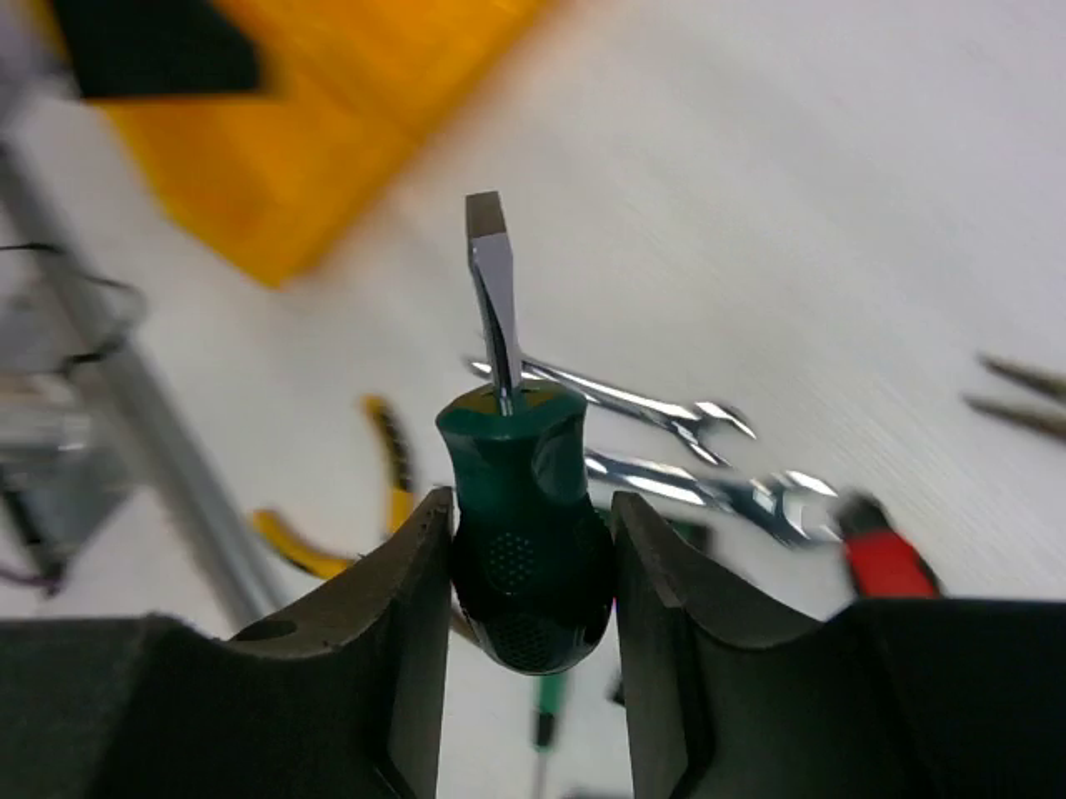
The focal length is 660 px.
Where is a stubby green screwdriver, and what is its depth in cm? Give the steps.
Location: (530, 548)
Opposite edges: (445, 439), (582, 427)
Apparent size = sqrt((582 - 445)^2 + (439 - 427)^2) = 138 px
Actual size: about 2.6 cm
Depth = focal length * actual size / apparent size = 660 * 2.6 / 138 = 12.4 cm
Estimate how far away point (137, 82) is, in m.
0.20
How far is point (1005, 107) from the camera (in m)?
0.28
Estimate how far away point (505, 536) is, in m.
0.12
